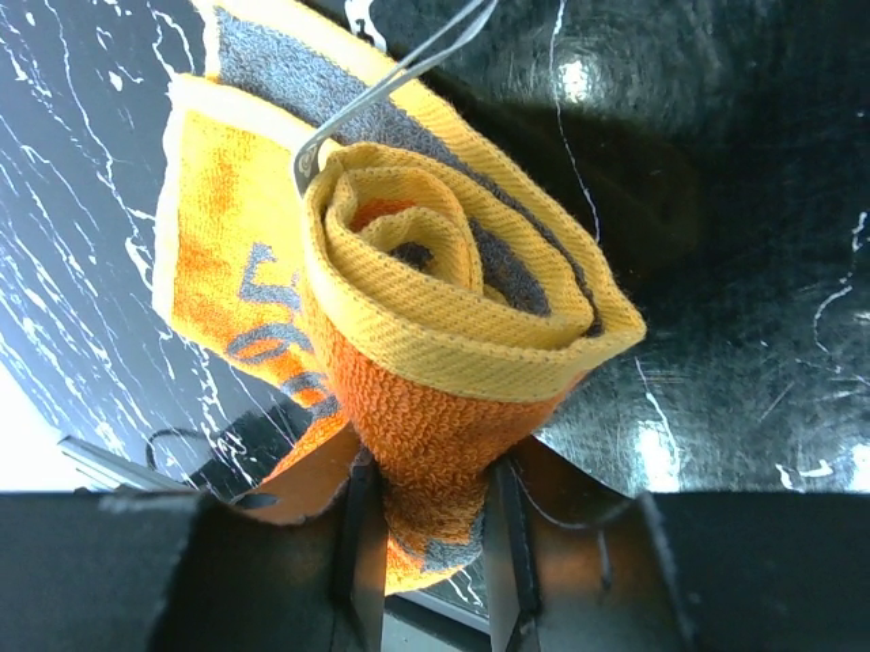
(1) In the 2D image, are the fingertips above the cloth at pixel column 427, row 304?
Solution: No.
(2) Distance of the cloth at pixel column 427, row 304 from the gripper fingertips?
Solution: 73 millimeters.
